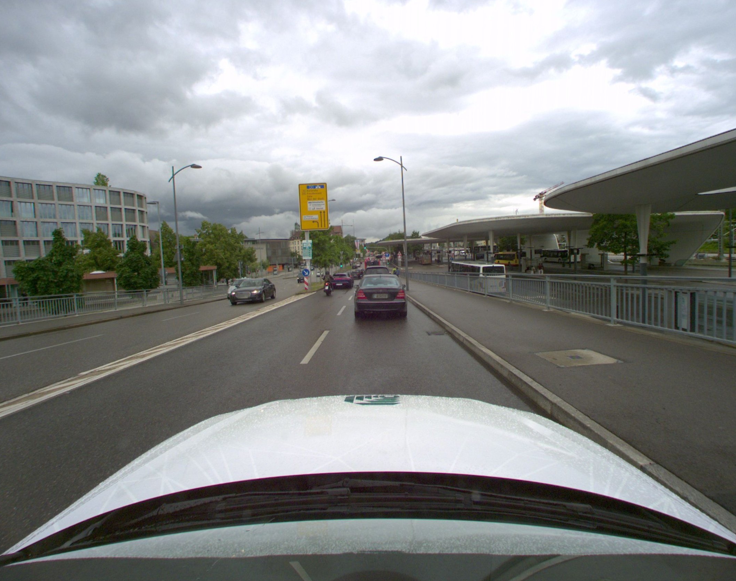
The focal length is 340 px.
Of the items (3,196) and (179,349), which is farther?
(3,196)

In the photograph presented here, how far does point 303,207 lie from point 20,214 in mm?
70170

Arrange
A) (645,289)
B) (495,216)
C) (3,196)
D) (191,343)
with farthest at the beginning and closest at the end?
(3,196) > (495,216) > (191,343) > (645,289)

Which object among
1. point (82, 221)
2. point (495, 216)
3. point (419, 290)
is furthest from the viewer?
point (82, 221)

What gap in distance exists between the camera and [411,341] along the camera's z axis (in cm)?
715

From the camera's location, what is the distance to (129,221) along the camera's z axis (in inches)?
2996

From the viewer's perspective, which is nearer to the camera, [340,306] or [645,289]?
[645,289]

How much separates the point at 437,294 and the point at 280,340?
1071cm

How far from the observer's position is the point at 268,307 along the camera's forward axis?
48.5 ft

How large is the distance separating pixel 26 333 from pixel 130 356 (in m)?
7.75

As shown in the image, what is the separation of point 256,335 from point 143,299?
16.0 m

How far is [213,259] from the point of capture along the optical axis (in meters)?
53.7

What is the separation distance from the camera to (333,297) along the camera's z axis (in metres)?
19.1

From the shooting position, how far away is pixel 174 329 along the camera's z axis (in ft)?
34.2

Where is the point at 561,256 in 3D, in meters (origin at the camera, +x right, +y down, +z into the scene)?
(41.74, -7.40, 72.30)

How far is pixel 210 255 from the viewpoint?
5314 centimetres

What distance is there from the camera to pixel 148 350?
23.1ft

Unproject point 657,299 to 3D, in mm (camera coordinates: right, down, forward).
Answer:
(4918, 150, 5731)

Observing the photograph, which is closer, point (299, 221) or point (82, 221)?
point (299, 221)

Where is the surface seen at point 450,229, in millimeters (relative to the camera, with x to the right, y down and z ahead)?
(10959, -8074, 44161)

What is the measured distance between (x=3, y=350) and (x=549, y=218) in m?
37.6

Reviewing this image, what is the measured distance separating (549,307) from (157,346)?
991 centimetres

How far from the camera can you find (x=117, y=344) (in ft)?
26.3
